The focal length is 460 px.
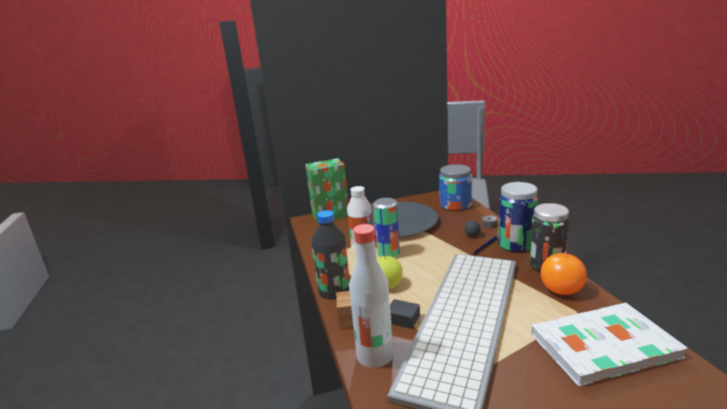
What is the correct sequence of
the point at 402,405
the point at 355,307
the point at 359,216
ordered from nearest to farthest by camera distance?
the point at 402,405 < the point at 355,307 < the point at 359,216

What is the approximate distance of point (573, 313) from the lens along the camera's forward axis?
2.685 ft

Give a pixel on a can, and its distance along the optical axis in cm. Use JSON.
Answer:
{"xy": [386, 227], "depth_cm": 101.7}

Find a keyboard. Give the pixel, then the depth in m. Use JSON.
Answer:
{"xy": [457, 337], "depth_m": 0.758}

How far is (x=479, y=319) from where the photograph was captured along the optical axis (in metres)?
0.80

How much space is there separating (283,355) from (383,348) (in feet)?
4.27

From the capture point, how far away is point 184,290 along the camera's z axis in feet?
8.03

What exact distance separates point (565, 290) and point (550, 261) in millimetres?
58

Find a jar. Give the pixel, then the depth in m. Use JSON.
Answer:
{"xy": [517, 216], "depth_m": 0.996}

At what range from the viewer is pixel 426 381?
680 mm

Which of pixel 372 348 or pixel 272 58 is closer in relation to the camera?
pixel 372 348

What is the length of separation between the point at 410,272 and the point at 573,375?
0.39 meters

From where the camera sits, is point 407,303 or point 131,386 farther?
point 131,386

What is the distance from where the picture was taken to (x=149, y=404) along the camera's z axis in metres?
1.72

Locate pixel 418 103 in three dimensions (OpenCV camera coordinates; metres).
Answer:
(0.167, -0.308, 1.404)

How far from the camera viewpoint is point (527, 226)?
100.5 cm

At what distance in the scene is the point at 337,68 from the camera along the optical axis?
4.277 feet

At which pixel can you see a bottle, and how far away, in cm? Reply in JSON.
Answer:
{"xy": [370, 303], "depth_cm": 68.8}

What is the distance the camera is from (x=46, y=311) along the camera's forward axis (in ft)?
7.79

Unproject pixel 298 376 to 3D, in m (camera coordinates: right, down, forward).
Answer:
(-0.251, 0.667, 1.791)

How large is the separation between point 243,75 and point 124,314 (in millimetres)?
1353
